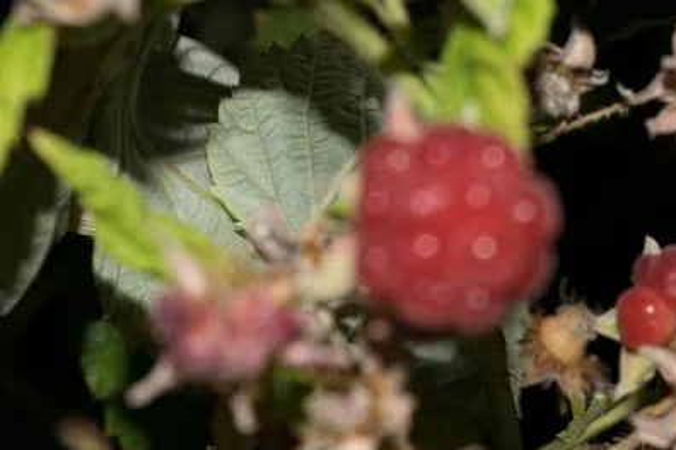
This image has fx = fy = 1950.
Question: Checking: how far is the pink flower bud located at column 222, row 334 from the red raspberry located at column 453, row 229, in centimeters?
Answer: The 3D distance between the pink flower bud located at column 222, row 334 and the red raspberry located at column 453, row 229 comes to 1.8cm.

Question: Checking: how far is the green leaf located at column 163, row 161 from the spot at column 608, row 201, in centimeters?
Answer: The 3D distance between the green leaf located at column 163, row 161 and the spot at column 608, row 201 comes to 7.1cm.

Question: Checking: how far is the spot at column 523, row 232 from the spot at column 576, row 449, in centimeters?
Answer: The 3D distance between the spot at column 523, row 232 and the spot at column 576, row 449 comes to 5.3cm.

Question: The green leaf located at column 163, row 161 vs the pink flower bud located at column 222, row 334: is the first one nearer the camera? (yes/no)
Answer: No.

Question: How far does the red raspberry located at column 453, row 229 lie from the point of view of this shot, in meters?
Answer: The camera is separated from the red raspberry located at column 453, row 229 by 0.139m.

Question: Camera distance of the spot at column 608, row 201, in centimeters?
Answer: The camera sees the spot at column 608, row 201 at a depth of 25.7cm.

